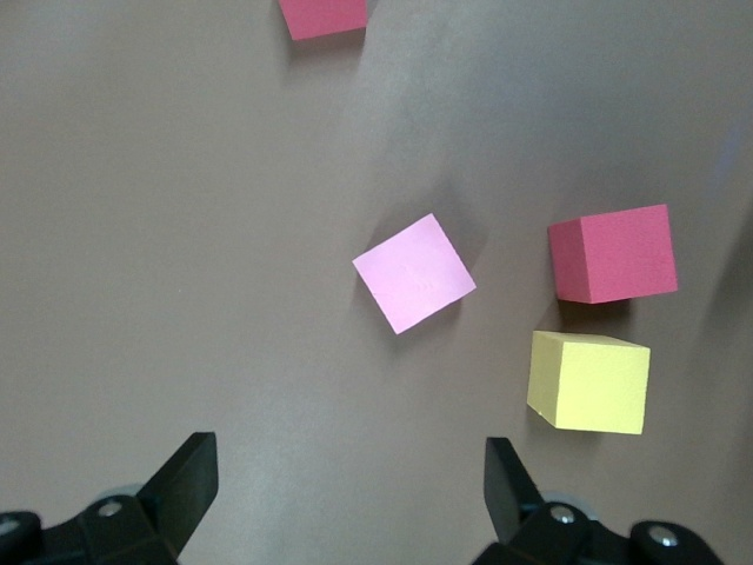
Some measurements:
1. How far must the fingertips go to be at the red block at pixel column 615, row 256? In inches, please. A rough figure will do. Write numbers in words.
nine inches
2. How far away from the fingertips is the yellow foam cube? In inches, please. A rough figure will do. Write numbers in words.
eight inches
